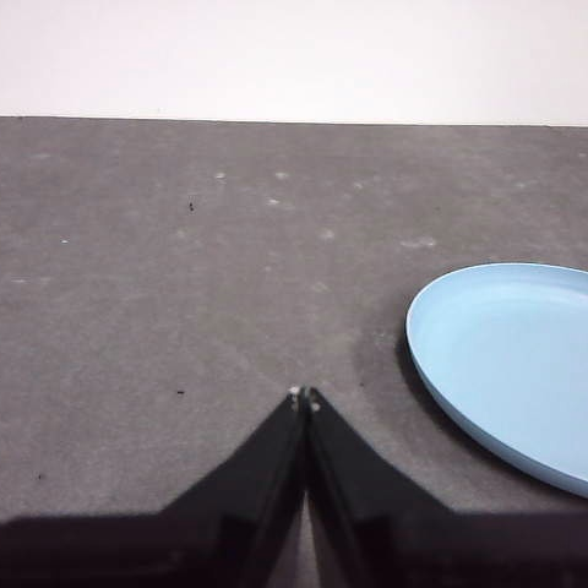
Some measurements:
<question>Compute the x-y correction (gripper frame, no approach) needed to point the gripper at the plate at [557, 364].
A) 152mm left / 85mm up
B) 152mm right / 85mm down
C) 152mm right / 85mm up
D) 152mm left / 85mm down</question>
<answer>B</answer>
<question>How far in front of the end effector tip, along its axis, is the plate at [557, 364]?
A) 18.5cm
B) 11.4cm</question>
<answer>A</answer>
